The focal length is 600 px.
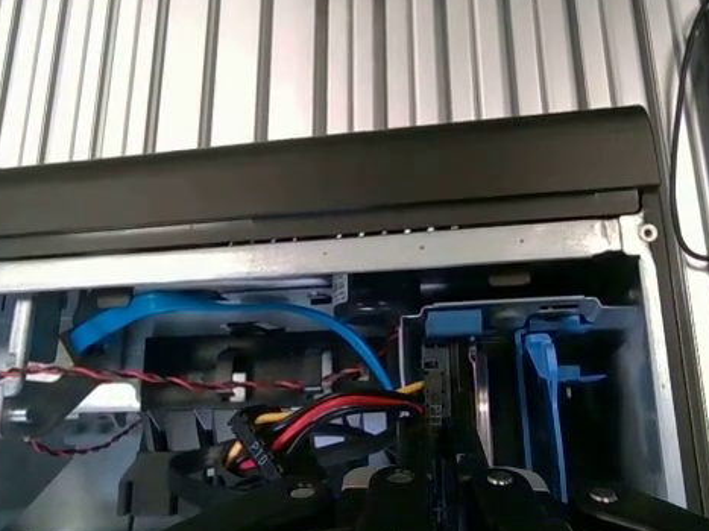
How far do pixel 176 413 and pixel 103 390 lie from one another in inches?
1.39

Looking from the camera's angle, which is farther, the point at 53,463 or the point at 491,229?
the point at 53,463

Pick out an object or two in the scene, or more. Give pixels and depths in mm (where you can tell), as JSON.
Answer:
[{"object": "disk", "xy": [448, 498]}, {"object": "blue carrier", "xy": [541, 392], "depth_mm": 196}]

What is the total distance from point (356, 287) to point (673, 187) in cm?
22.8

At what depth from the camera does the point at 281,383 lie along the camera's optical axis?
0.23 metres

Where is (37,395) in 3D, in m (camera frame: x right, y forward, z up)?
(-0.106, 0.204, -0.044)

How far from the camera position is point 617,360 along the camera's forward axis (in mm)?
199

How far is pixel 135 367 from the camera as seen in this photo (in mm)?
256

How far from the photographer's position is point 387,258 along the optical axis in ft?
0.56

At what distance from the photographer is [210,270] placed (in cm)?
18.2

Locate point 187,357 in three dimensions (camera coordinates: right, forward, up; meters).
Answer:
(-0.069, 0.253, -0.038)

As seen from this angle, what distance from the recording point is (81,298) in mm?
217

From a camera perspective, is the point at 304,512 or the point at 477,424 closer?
the point at 304,512

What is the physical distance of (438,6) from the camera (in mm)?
404

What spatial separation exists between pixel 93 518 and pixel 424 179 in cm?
29.0

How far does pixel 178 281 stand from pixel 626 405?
15.1 cm

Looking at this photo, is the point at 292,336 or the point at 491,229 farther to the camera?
the point at 292,336

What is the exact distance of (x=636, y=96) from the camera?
352 millimetres
